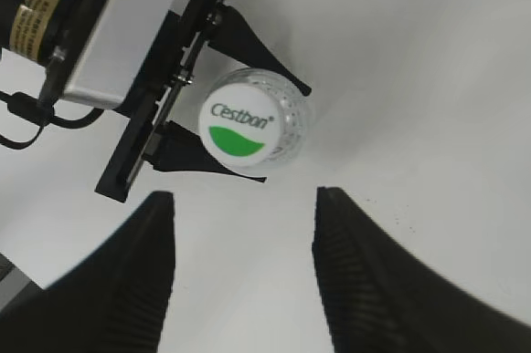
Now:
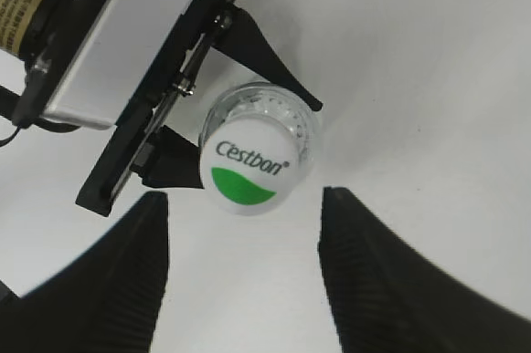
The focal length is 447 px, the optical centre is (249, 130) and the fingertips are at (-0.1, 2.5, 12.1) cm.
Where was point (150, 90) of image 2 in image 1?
[152, 81]
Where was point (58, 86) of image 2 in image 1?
[74, 68]
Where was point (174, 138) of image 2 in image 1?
[180, 130]
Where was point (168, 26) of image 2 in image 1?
[160, 19]
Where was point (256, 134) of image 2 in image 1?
[244, 96]
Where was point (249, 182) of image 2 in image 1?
[242, 137]
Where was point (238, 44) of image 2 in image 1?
[229, 38]
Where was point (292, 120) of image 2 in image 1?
[288, 109]
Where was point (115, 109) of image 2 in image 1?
[123, 89]
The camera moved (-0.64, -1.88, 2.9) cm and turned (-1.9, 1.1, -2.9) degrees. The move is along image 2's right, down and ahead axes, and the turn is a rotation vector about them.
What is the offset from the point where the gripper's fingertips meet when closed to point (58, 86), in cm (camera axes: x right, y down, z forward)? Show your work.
Same point in image 1: (74, 68)
Lens distortion: small
Corrected for the turn = (74, 68) rotated by (1.9, -1.1, 2.9) degrees = (67, 43)
Shift in y = 43 - 86 = -43 px
Pixels from centre = 43 - 130 = -87 px
Depth = (focal length × move down - pixels from centre × move ahead) / shift = (447 × (-1.88) - (-87) × 2.9) / (-43) = (-840.36 - (-252.3)) / (-43) = -588.06 / (-43) = 13.7 cm
Right of the camera = (x - centre x) × depth / focal length = (58 - 249) × 13.7 / 447 = -5.9 cm
Down from the camera = (y - centre y) × depth / focal length = (86 - 130) × 13.7 / 447 = -1.3 cm
From the fingertips = (right, down, depth) - fingertips = (-5.9, -1.3, 13.7) - (-0.1, 2.5, 12.1) = (-5.8, -3.8, 1.6) cm
Between the fingers? no
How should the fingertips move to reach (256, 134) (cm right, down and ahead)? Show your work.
Same point in image 1: (244, 96)
Lens distortion: small
Corrected for the turn = (244, 96) rotated by (1.9, -1.1, 2.9) degrees = (237, 81)
Shift in y = 81 - 134 = -53 px
Pixels from centre = 81 - 130 = -49 px
Depth = (focal length × move down - pixels from centre × move ahead) / shift = (447 × (-1.88) - (-49) × 2.9) / (-53) = (-840.36 - (-142.1)) / (-53) = -698.26 / (-53) = 13.2 cm
Right of the camera = (x - centre x) × depth / focal length = (256 - 249) × 13.2 / 447 = 0.2 cm
Down from the camera = (y - centre y) × depth / focal length = (134 - 130) × 13.2 / 447 = 0.1 cm
From the fingertips = (right, down, depth) - fingertips = (0.2, 0.1, 13.2) - (-0.1, 2.5, 12.1) = (0.3, -2.4, 1.1) cm
Between the fingers? no
